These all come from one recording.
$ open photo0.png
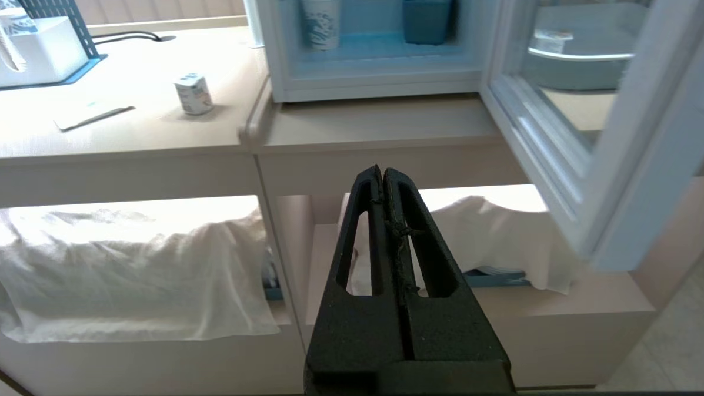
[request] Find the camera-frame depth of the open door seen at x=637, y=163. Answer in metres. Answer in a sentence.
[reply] The distance between the lens and the open door seen at x=637, y=163 is 0.277 m.
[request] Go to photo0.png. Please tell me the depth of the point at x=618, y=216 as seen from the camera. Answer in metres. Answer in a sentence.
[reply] The picture puts the point at x=618, y=216 at a depth of 0.303 m.
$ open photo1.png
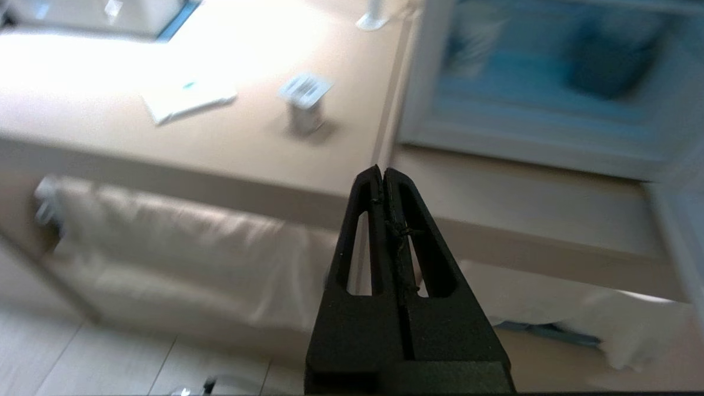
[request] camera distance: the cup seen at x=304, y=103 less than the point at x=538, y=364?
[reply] Yes.
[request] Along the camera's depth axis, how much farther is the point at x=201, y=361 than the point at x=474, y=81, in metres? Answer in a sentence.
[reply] The depth of the point at x=201, y=361 exceeds that of the point at x=474, y=81 by 0.575 m.
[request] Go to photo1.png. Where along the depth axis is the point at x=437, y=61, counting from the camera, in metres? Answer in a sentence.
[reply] The point at x=437, y=61 has a depth from the camera of 0.457 m.
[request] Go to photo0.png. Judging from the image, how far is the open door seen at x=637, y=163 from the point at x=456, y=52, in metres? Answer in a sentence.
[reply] Taking depth into account, the open door seen at x=637, y=163 and the point at x=456, y=52 are 0.466 m apart.
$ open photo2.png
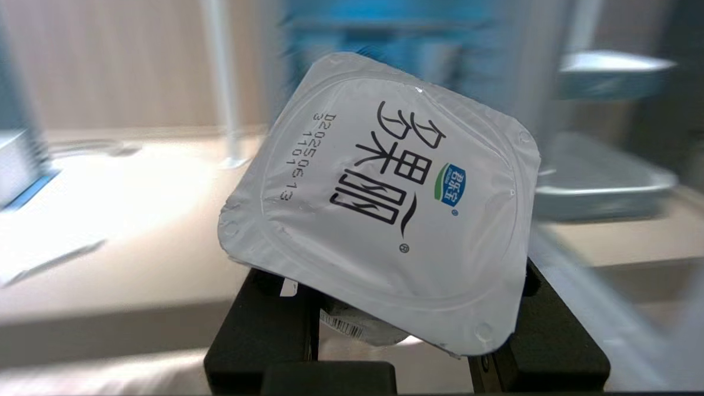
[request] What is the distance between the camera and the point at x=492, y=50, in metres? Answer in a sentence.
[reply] In this image, the depth of the point at x=492, y=50 is roughly 0.590 m.
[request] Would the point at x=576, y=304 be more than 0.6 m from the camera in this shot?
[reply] No.
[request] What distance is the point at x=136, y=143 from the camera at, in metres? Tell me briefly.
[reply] The depth of the point at x=136, y=143 is 0.970 m.
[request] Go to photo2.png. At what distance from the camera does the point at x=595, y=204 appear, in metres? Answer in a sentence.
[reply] From the look of it, the point at x=595, y=204 is 0.684 m from the camera.
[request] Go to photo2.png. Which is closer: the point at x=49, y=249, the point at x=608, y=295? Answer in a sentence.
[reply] In the depth comparison of the point at x=49, y=249 and the point at x=608, y=295, the closer one is the point at x=608, y=295.
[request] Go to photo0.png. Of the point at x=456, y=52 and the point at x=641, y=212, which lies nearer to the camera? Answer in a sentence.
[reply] Of the two, the point at x=456, y=52 and the point at x=641, y=212, the one nearest the camera is the point at x=641, y=212.
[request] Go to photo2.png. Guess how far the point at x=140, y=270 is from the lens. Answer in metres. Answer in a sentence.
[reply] Looking through the camera, the point at x=140, y=270 is about 0.526 m away.
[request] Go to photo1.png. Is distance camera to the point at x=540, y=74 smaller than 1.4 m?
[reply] Yes.
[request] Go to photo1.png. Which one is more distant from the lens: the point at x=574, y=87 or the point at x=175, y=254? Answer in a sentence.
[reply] Comparing the point at x=175, y=254 and the point at x=574, y=87, the more distant object is the point at x=175, y=254.
